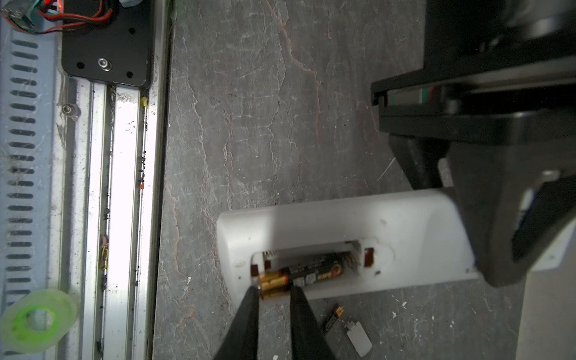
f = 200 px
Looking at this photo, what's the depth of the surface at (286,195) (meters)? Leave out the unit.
0.265

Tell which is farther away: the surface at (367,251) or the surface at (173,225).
surface at (173,225)

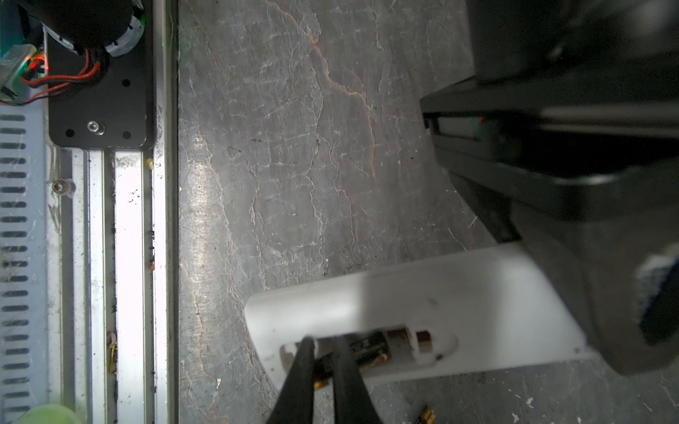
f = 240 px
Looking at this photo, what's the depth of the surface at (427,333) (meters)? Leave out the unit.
0.089

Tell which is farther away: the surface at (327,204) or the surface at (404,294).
surface at (327,204)

